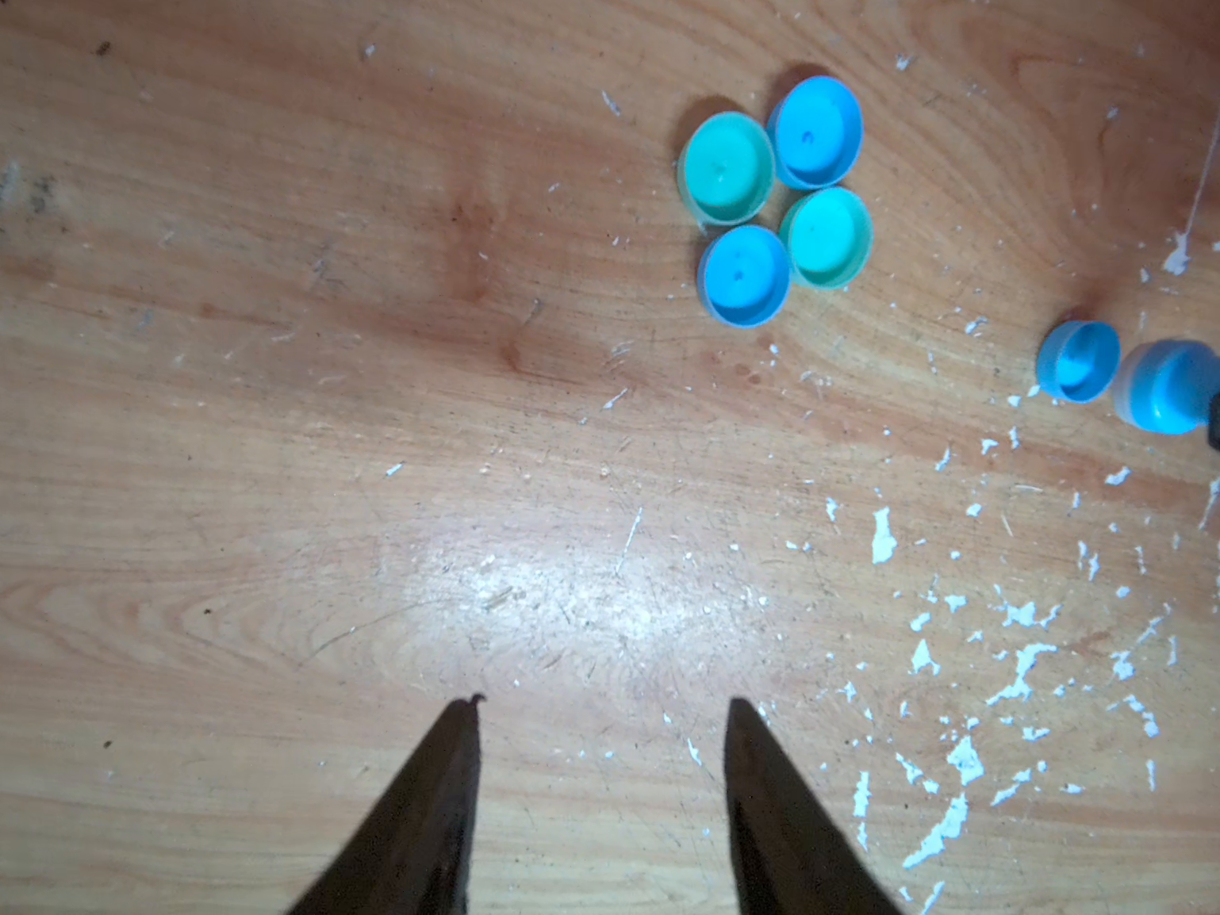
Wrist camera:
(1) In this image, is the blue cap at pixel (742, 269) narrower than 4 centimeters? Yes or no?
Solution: yes
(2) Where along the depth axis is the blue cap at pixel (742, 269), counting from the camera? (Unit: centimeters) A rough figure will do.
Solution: 16
